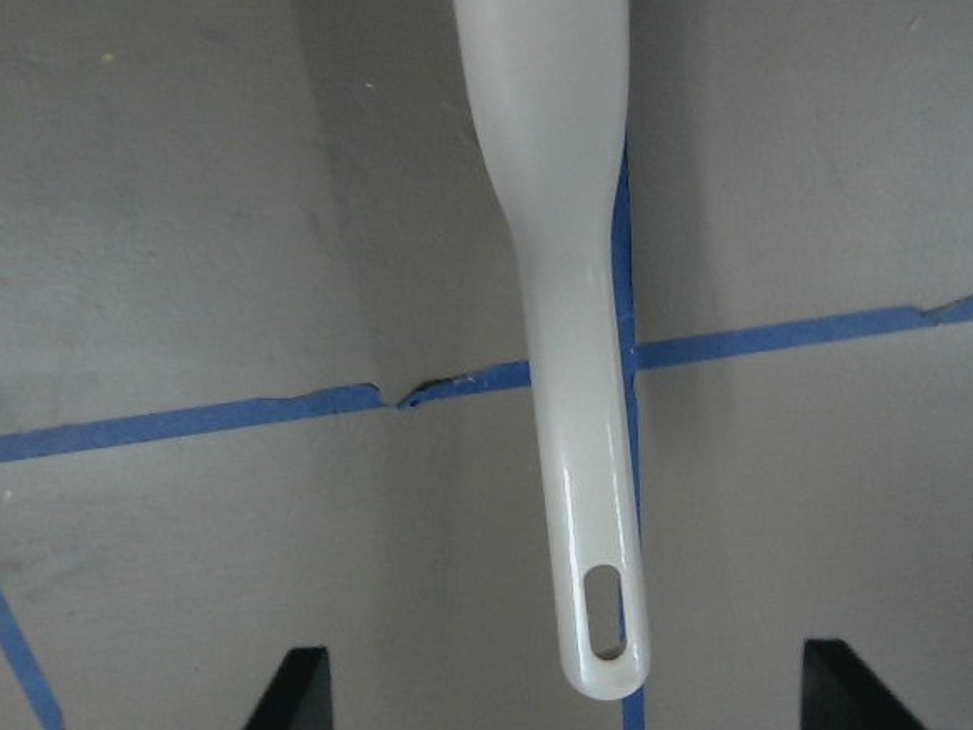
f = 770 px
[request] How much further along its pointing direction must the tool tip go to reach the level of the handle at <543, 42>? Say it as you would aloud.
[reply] Two centimetres.
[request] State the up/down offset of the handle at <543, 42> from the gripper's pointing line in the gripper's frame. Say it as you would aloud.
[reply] Up by thirteen centimetres.
